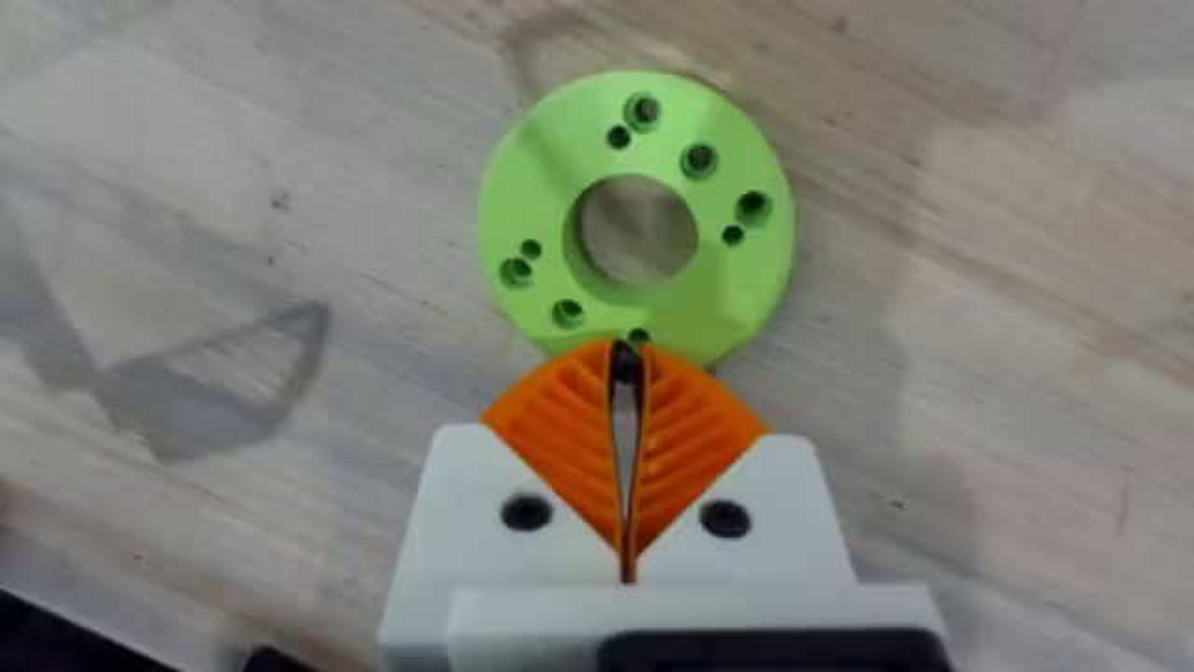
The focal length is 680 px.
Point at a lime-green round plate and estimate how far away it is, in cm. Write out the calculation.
Pixel: (644, 124)
Edge pixels: (479, 205), (794, 225)
Apparent size = √((794 − 479)² + (225 − 205)²) = 316 px
Actual size ≈ 8.9 cm
Depth = focal length × actual size / apparent size = 680 × 8.9 / 316 = 19.2 cm
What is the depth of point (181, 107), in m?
0.218
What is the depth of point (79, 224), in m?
0.241
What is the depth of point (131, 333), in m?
0.256
